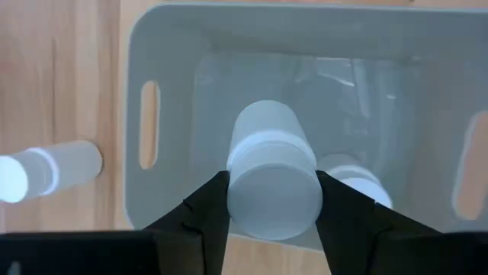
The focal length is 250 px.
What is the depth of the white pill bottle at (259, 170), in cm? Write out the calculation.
Actual size ≈ 3.5 cm
Endpoints: (229, 171), (316, 169)
Size in pixels = √((316 - 229)² + (171 - 169)²) = 87 px
Depth = focal length × actual size / size in pixels = 250 × 3.5 / 87 = 10.1 cm
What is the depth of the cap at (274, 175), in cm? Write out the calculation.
Actual size ≈ 4.1 cm
Endpoints: (274, 141), (274, 240)
Size in pixels = 240 - 141 = 99 px
Depth = focal length × actual size / size in pixels = 250 × 4.1 / 99 = 10.4 cm
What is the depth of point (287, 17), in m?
0.132
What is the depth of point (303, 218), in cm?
9.8
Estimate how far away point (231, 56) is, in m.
0.206
